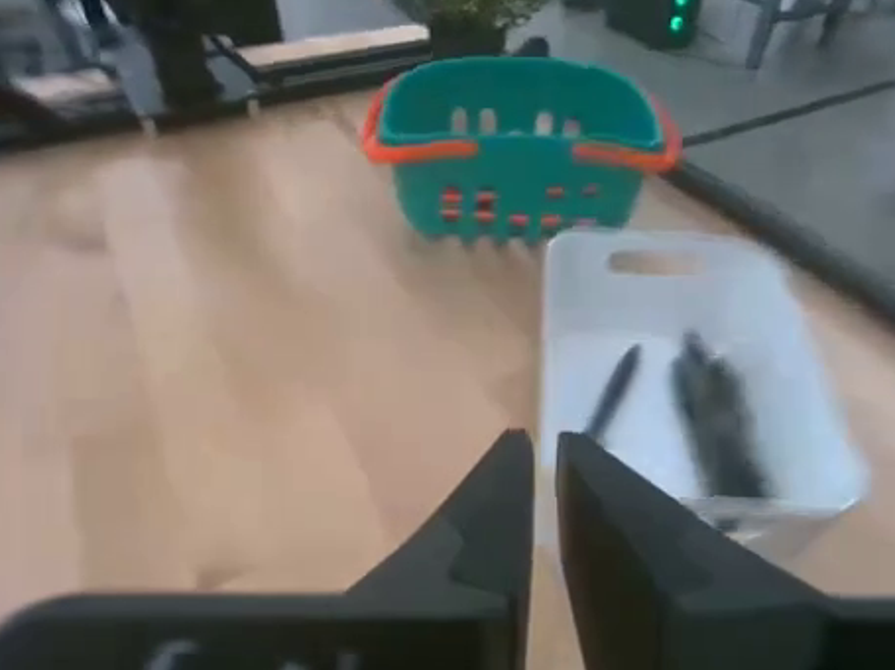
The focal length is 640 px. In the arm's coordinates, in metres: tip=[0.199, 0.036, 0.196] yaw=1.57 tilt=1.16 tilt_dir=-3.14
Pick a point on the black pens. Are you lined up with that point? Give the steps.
Black pens: at (711, 419)
Going straight down, the gripper lands: below the picture
Gap right in the picture ≈ 0.124 m
Gap up in the picture ≈ 0.183 m
Picture right, in the arm's axes = (cos(yaw), sin(yaw)) = (cos(1.57), sin(1.57)) = (0.001, 1.000)
Picture up, in the arm's axes = (-sin(yaw), cos(yaw)) = (-1.000, 0.001)
Move = gap right × picture right + gap up × picture up = 0.124 × (0.001, 1.000) + 0.183 × (-1.000, 0.001) = (-0.183, 0.124) m
Goal = tip + move = (0.199, 0.036) + (-0.183, 0.124) = (0.016, 0.160) m
Distance to move = √((-0.183)² + 0.124²) = 0.221 m
Lined up (within 0.02 m)? 0.221 ≥ 0.02, so no
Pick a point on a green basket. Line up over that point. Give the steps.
Green basket: at (518, 138)
Going straight down, the gripper lands: below the picture
Gap right in the picture ≈ 0.007 m
Gap up in the picture ≈ 0.356 m
Picture right, in the arm's axes = (cos(yaw), sin(yaw)) = (cos(1.57), sin(1.57)) = (0.001, 1.000)
Picture up, in the arm's axes = (-sin(yaw), cos(yaw)) = (-1.000, 0.001)
Move = gap right × picture right + gap up × picture up = 0.007 × (0.001, 1.000) + 0.356 × (-1.000, 0.001) = (-0.356, 0.007) m
Goal = tip + move = (0.199, 0.036) + (-0.356, 0.007) = (-0.157, 0.043) m
Distance to move = √((-0.356)² + 0.007²) = 0.356 m
Already lined up (within 0.02 m)? 0.356 ≥ 0.02, so no
